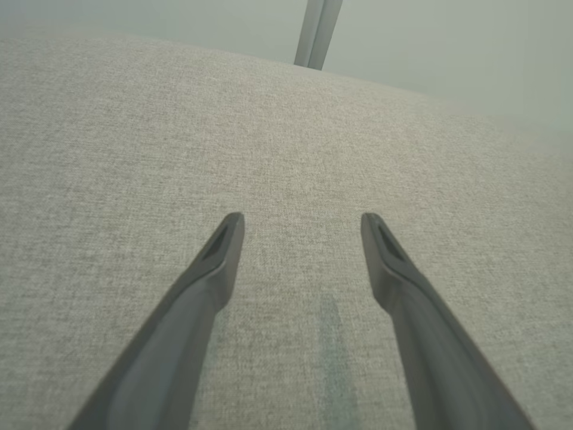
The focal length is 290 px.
Point (x=498, y=237) lies at roughly 184 mm from the camera.
From the camera, point (x=523, y=110) is more distant than the slim grey metal post at (x=317, y=33) by 178 mm.
From the lens, point (x=450, y=184) is about 212 mm away.
Looking at point (x=427, y=193) and point (x=279, y=328), the one further back is point (x=427, y=193).
Point (x=513, y=216) sits 204 mm from the camera.
Looking through the camera, point (x=137, y=211) is about 141 mm away.
As the crow flies, point (x=137, y=211) to the slim grey metal post at (x=317, y=33) is 625 mm.
